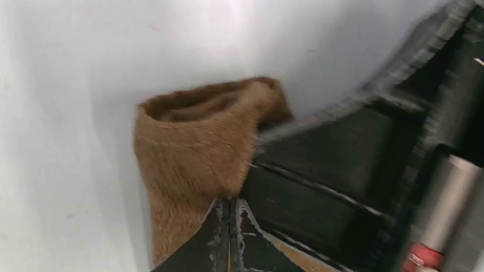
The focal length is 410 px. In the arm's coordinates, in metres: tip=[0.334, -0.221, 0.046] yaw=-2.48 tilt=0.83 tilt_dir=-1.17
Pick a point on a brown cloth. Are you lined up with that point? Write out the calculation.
Brown cloth: at (194, 141)
Spot straight below the gripper: (224, 202)
Error right in the picture ≈ -0.010 m
Error up in the picture ≈ 0.023 m
Picture right, in the arm's axes = (cos(yaw), sin(yaw)) = (cos(-2.48), sin(-2.48)) = (-0.789, -0.614)
Picture up, in the arm's axes = (-sin(yaw), cos(yaw)) = (0.614, -0.789)
Move = error right × picture right + error up × picture up = -0.010 × (-0.789, -0.614) + 0.023 × (0.614, -0.789) = (0.022, -0.012) m
New position = tip + move = (0.334, -0.221) + (0.022, -0.012) = (0.356, -0.233) m
Distance to move = √(0.022² + (-0.012)²) = 0.025 m
Lined up (within 0.02 m)? 0.025 ≥ 0.02, so no
